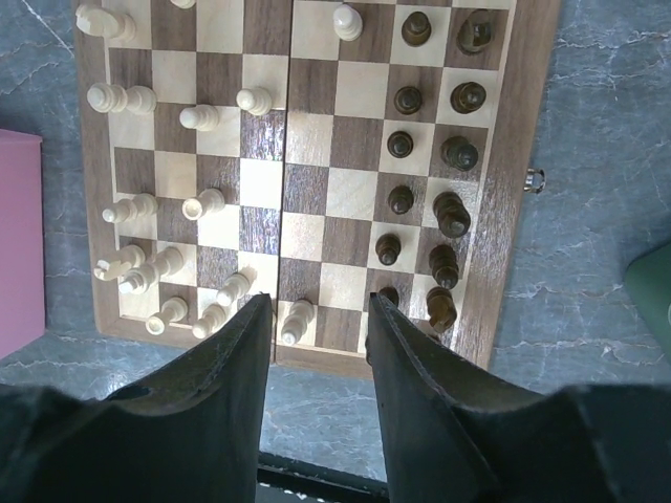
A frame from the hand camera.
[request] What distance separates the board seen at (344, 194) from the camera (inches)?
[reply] 11.1 in
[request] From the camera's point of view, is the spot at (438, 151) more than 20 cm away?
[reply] yes
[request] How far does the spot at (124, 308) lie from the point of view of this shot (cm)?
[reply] 33.1 cm
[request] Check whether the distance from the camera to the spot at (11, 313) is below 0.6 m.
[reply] yes
